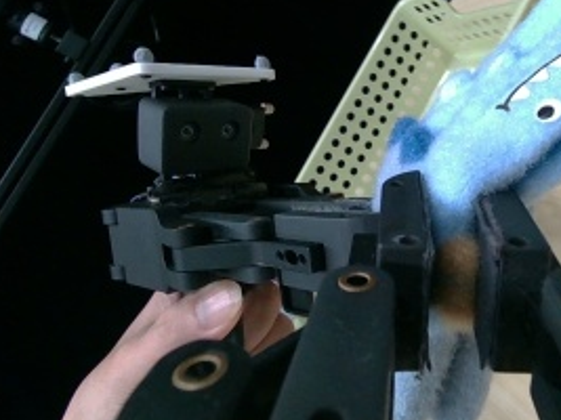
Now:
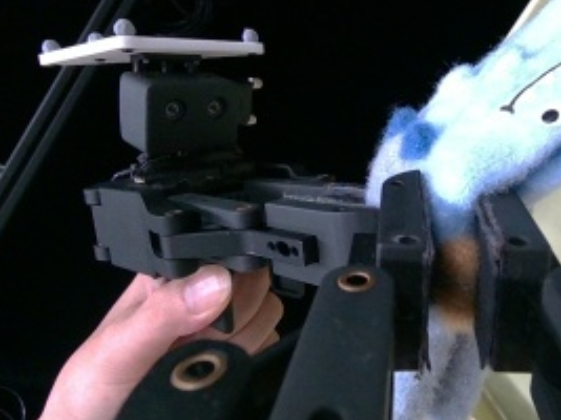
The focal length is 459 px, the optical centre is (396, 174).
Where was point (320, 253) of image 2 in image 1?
moved
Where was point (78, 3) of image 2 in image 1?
[46, 79]
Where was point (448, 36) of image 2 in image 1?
hidden
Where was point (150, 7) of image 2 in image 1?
hidden
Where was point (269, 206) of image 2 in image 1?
moved
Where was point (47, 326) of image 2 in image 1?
[5, 376]
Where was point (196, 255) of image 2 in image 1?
moved
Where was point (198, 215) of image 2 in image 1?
moved
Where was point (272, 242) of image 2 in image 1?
moved
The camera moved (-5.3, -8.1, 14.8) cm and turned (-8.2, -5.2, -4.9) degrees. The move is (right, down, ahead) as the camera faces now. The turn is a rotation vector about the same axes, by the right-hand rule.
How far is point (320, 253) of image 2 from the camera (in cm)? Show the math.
Same point in image 1: it moved, so can't triangulate
Estimated depth ≈ 13.4 cm
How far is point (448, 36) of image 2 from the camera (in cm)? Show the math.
Same point in image 1: hidden, so can't triangulate
Estimated depth ≈ 83.1 cm
